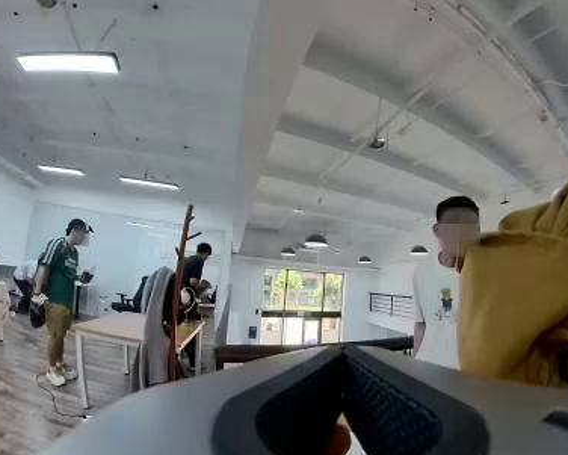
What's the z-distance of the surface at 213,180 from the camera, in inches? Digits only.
188.6
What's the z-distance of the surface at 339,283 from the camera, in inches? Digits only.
242.3
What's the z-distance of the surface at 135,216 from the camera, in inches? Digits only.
179.8
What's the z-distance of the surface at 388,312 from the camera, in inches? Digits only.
220.1
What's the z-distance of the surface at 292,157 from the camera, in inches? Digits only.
155.9
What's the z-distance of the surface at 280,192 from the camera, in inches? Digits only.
192.6
